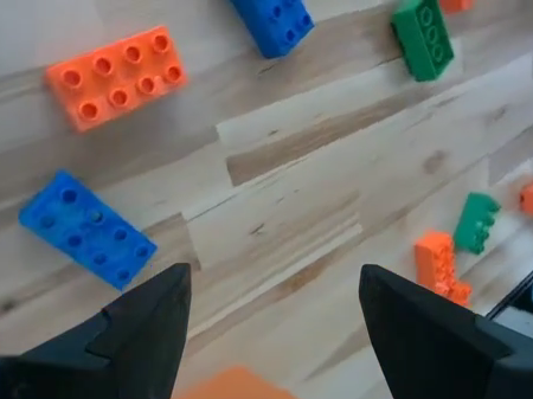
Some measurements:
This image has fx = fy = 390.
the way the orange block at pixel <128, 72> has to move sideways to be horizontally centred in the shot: right.
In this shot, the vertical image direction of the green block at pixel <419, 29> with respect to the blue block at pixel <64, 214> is up.
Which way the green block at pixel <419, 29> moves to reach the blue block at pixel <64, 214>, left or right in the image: left.
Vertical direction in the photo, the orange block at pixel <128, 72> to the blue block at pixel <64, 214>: down.
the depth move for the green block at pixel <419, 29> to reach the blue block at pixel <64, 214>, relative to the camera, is closer
